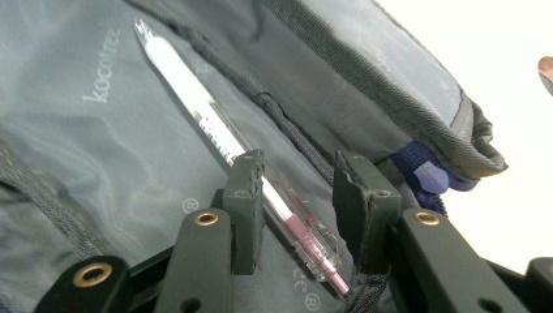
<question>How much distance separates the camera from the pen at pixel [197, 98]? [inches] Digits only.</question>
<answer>4.8</answer>
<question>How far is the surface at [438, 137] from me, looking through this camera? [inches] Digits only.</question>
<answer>4.0</answer>
